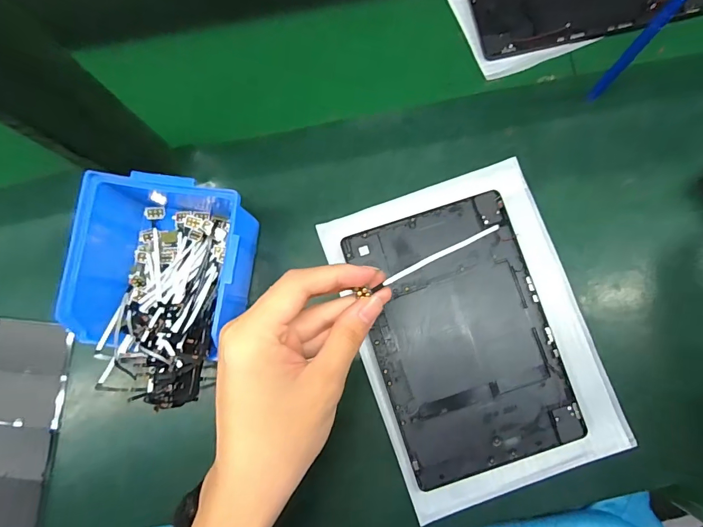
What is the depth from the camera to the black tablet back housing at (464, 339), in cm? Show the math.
Edges: (419, 213), (506, 464)
Actual span across the view: about 24.1 cm
Span in the image = sqrt((506 - 419)^2 + (464 - 213)^2) = 266 px
Focal length: about 390 px
Depth = focal length * actual span / span in the image = 390 * 24.1 / 266 = 35.3 cm
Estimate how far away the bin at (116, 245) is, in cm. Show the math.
Edges: (67, 250), (251, 280)
Actual span across the view: about 15.7 cm
Span in the image = sqrt((251 - 67)^2 + (280 - 250)^2) = 186 px
Depth = focal length * actual span / span in the image = 390 * 15.7 / 186 = 32.9 cm
